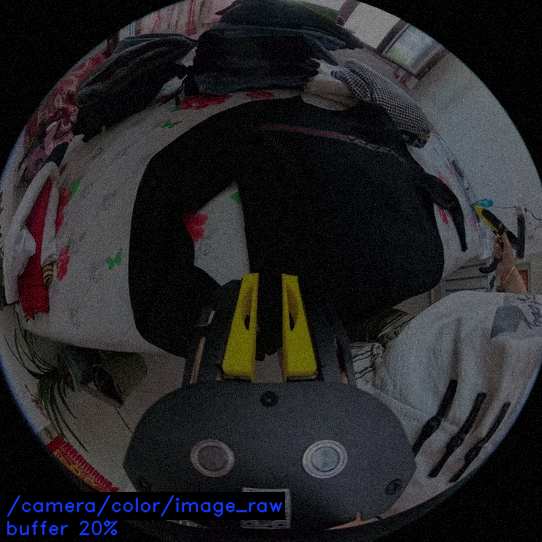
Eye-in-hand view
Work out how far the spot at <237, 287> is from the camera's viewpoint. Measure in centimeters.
roughly 10.4cm
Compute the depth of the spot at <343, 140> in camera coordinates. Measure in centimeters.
roughly 26.0cm
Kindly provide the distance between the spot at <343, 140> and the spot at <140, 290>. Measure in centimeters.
roughly 47.2cm
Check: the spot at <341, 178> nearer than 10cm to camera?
no
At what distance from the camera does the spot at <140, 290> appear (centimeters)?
roughly 16.3cm
